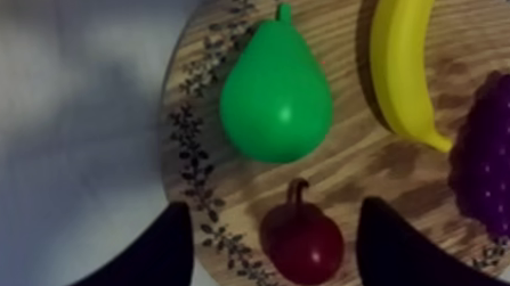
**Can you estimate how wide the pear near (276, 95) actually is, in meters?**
0.068 m

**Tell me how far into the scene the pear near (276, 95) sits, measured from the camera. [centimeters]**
25.0 cm

